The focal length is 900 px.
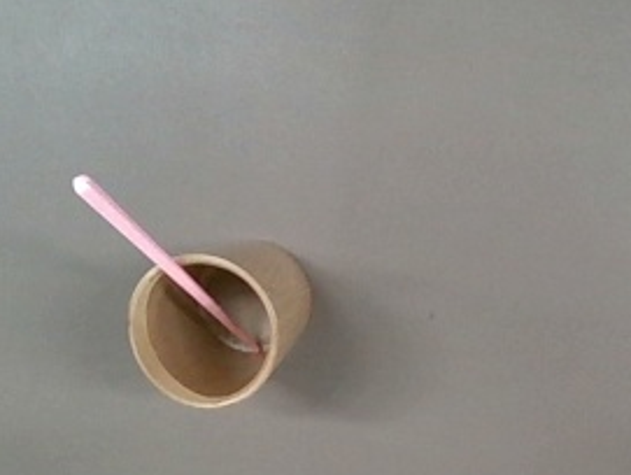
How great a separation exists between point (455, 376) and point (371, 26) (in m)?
0.230

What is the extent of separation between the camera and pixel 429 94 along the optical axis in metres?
0.579

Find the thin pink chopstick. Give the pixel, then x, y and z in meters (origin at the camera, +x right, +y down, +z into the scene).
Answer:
(164, 259), at (-0.074, 0.012, 0.464)

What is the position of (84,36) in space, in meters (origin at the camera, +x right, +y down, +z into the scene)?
(-0.144, -0.126, 0.607)

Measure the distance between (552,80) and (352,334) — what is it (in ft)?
0.680

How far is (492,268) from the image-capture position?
1.905ft

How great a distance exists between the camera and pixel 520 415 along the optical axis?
0.584 m

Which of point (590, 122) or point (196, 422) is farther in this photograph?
point (196, 422)

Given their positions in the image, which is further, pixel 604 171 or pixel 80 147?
pixel 80 147

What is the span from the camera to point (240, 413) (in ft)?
1.999

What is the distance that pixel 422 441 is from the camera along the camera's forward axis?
1.948 feet

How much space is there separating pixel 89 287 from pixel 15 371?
0.079 meters

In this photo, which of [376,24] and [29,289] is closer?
[376,24]

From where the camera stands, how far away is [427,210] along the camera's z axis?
22.99 inches

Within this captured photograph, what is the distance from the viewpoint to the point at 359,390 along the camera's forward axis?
1.960 ft

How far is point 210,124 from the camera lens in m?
0.599

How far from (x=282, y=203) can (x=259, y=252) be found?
50 millimetres

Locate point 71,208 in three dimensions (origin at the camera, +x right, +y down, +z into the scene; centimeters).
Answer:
(-15.8, -1.7, 61.6)
